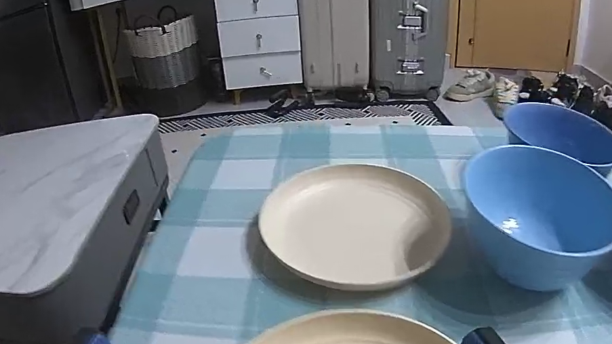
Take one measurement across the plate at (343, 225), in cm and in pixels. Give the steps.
Actual size ≈ 19.0 cm
Edges: (259, 227), (451, 227)
Size in pixels = 451 - 259 = 192 px
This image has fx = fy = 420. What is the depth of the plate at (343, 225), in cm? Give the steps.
Distance from the camera = focal length * actual size / size in pixels = 420 * 19.0 / 192 = 41.6 cm
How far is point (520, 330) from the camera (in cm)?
30.6
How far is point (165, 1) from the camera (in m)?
1.869
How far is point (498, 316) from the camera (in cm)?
32.1
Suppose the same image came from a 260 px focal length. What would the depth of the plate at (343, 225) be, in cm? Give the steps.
Distance from the camera = focal length * actual size / size in pixels = 260 * 19.0 / 192 = 25.7 cm
